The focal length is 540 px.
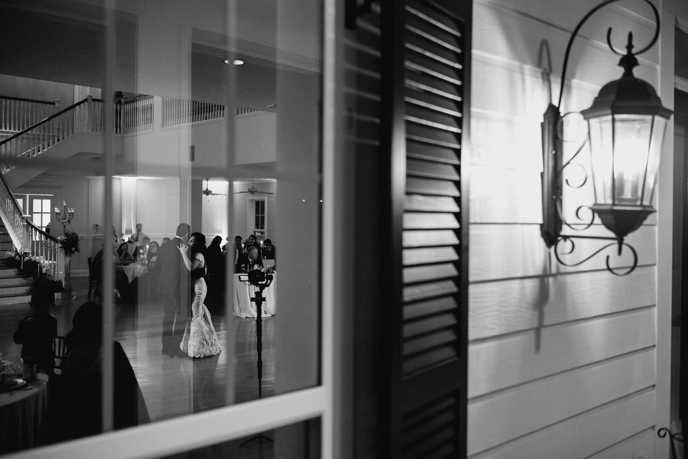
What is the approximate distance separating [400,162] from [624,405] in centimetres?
143

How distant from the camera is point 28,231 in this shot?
513 centimetres

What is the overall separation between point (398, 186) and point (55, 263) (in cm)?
539

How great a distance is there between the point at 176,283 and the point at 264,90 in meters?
4.10

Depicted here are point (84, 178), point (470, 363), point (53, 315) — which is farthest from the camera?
point (53, 315)

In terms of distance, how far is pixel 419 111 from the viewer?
3.67 feet

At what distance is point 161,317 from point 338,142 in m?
5.09

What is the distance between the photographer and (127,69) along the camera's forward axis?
4949 mm

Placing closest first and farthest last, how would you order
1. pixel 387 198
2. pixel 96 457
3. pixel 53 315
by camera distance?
pixel 96 457 → pixel 387 198 → pixel 53 315

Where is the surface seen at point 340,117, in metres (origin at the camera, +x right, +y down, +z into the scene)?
(-0.01, -0.22, 1.08)

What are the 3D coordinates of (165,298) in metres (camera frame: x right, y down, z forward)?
(-1.99, 0.77, 6.04)

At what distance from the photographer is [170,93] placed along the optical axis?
5.98 metres

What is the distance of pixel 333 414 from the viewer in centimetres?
108

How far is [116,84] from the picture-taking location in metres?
5.02

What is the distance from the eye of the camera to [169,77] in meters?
5.45

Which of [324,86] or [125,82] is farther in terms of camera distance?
[125,82]

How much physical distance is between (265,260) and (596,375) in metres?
1.16

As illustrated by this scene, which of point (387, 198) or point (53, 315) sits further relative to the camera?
point (53, 315)

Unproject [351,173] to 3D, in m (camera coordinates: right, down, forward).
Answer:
(0.02, -0.11, 1.08)

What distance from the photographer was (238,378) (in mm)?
3477

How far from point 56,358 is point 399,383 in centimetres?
303

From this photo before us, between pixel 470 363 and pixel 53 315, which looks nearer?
pixel 470 363

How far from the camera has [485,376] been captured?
4.56 ft
